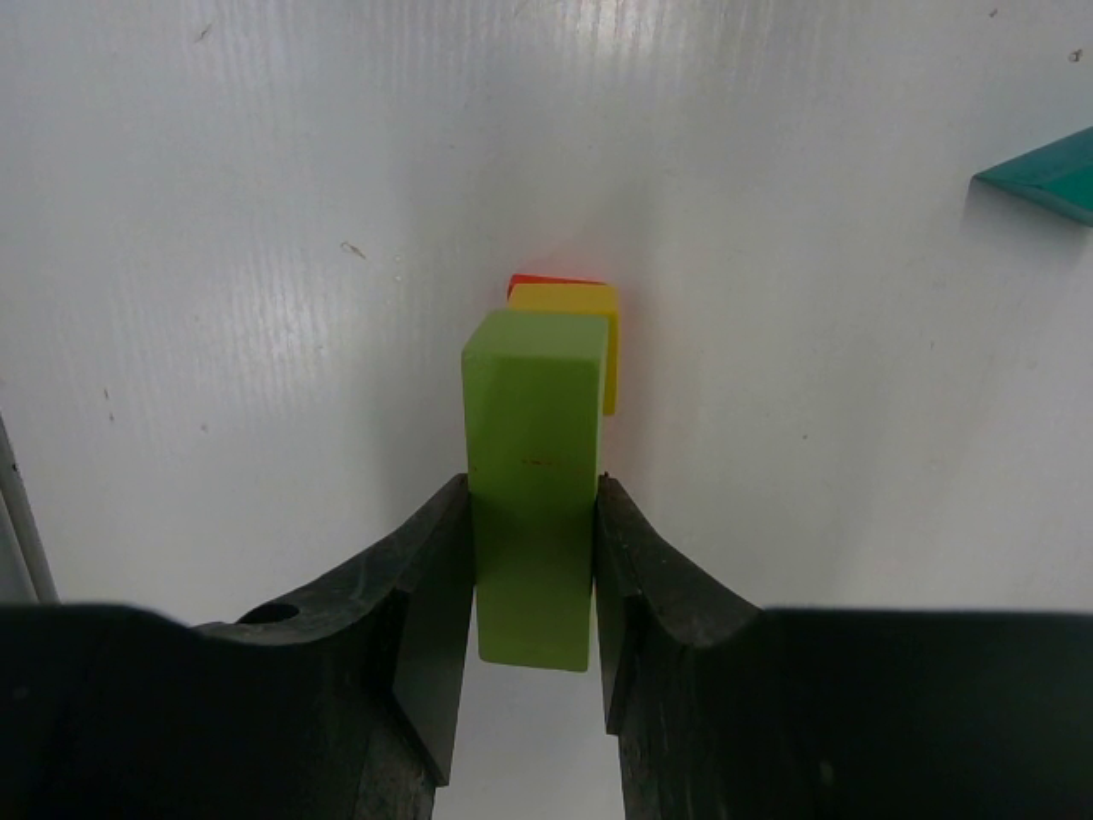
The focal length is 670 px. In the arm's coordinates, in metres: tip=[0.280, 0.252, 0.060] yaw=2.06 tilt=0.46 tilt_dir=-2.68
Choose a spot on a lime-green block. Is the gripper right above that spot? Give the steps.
Lime-green block: at (533, 366)
Where the gripper would land: (535, 490)
Error right in the image ≈ 0.001 m
Error up in the image ≈ 0.038 m
Image right, in the arm's axes = (cos(yaw), sin(yaw)) = (cos(2.06), sin(2.06)) = (-0.470, 0.883)
Image up, in the arm's axes = (-sin(yaw), cos(yaw)) = (-0.883, -0.470)
Move = error right * image right + error up * image up = 0.001 * (-0.470, 0.883) + 0.038 * (-0.883, -0.470) = (-0.034, -0.017) m
Target = tip + move = (0.280, 0.252) + (-0.034, -0.017) = (0.246, 0.235) m
Distance to move = sqrt((-0.034)^2 + (-0.017)^2) = 0.038 m
Lined up (within 0.02 m)? 0.038 >= 0.02, so no
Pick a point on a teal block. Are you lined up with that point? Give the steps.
Teal block: at (1052, 175)
Where the gripper would land: (535, 490)
Error right in the image ≈ 0.112 m
Error up in the image ≈ 0.066 m
Image right, in the arm's axes = (cos(yaw), sin(yaw)) = (cos(2.06), sin(2.06)) = (-0.470, 0.883)
Image up, in the arm's axes = (-sin(yaw), cos(yaw)) = (-0.883, -0.470)
Move = error right * image right + error up * image up = 0.112 * (-0.470, 0.883) + 0.066 * (-0.883, -0.470) = (-0.111, 0.068) m
Target = tip + move = (0.280, 0.252) + (-0.111, 0.068) = (0.169, 0.320) m
Distance to move = sqrt((-0.111)^2 + 0.068^2) = 0.130 m
Lined up (within 0.02 m)? 0.130 >= 0.02, so no
